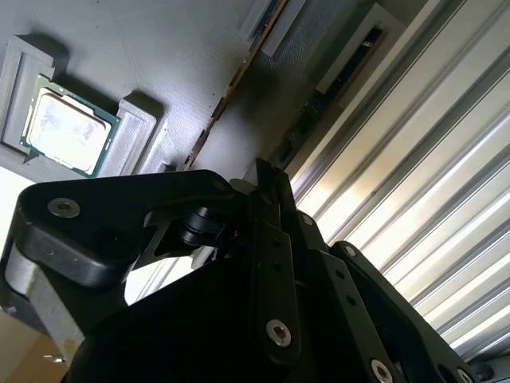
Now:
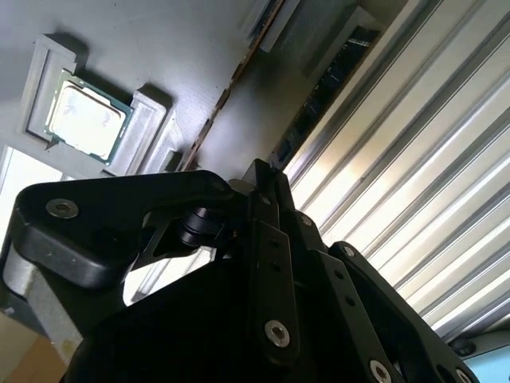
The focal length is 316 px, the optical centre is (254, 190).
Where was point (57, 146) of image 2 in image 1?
[37, 159]
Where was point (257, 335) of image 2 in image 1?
on the gripper
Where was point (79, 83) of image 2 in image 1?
[58, 90]
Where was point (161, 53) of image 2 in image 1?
[150, 56]
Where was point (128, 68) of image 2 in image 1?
[114, 73]
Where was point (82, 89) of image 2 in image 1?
[61, 97]
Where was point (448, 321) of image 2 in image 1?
[464, 342]
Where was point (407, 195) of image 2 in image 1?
[422, 212]
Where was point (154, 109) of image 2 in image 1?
[143, 120]
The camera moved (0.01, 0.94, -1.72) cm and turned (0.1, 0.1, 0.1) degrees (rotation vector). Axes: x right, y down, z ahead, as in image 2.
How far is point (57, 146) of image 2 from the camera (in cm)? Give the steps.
Same point in image 1: (37, 159)
Lens distortion: small
With the camera's turn undone = (37, 159) rotated by (-0.1, -0.1, -0.1) degrees = (36, 160)
Parallax in x = 36 - 57 = -21 px
Pixels from centre = 36 - 254 = -218 px
Depth = (focal length * move right - pixels from centre * move ahead) / parallax = (316 * 0.01 - (-218) * (-1.72)) / (-21) = (3.16 - 374.96) / (-21) = -371.8 / (-21) = 17.7 cm
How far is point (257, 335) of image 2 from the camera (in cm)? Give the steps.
Same point in image 1: it moves with the camera, so can't triangulate
Depth by eye: about 5.9 cm
